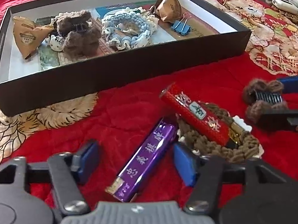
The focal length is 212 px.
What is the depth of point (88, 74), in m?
0.189
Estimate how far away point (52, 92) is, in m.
0.184
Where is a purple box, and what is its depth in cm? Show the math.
Pixel: (144, 159)
Edges: (134, 153), (153, 168)
Span in pixels = sqrt((153 - 134)**2 + (168 - 153)**2) = 24 px
Physical span ~ 1.8 cm
Depth = focal length * physical span / span in pixels = 212 * 1.8 / 24 = 15.9 cm
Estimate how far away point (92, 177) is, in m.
0.145
